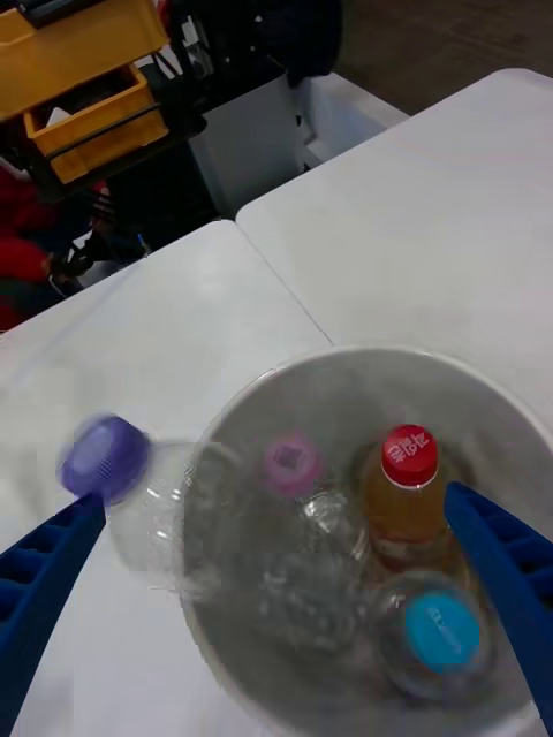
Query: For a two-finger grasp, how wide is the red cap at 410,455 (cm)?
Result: 3.0
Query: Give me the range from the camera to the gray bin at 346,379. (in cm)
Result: 30.7
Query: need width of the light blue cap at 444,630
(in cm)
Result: 3.2
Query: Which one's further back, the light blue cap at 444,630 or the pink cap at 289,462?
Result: pink cap
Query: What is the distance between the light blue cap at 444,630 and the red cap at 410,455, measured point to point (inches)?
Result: 3.4
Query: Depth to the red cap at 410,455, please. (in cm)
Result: 25.4
